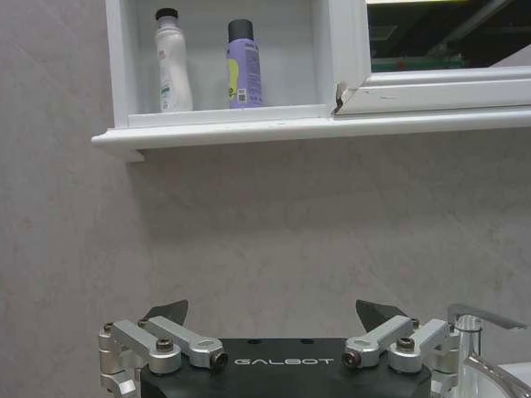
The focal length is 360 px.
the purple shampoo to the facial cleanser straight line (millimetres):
97
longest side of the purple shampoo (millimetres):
119
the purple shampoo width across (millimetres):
43
